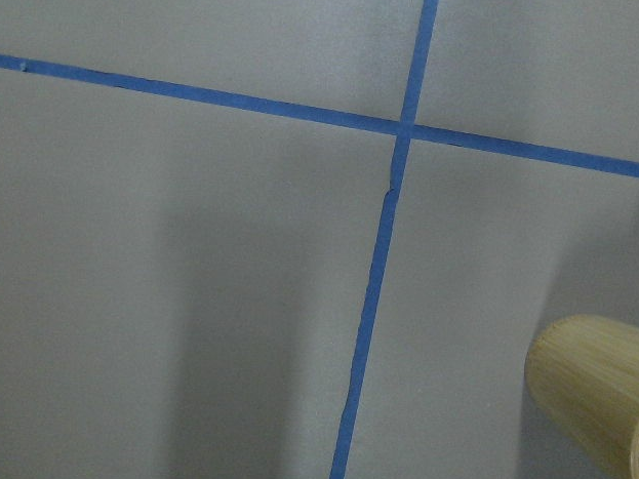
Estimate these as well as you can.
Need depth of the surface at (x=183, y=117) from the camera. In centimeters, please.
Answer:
~34.5 cm
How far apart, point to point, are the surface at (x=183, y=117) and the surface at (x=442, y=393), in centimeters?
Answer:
~27.3 cm
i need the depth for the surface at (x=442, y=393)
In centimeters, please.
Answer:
~33.8 cm
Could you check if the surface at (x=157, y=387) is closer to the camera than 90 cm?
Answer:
Yes
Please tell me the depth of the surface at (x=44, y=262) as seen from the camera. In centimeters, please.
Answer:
~35.6 cm
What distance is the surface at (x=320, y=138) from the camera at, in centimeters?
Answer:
~33.9 cm
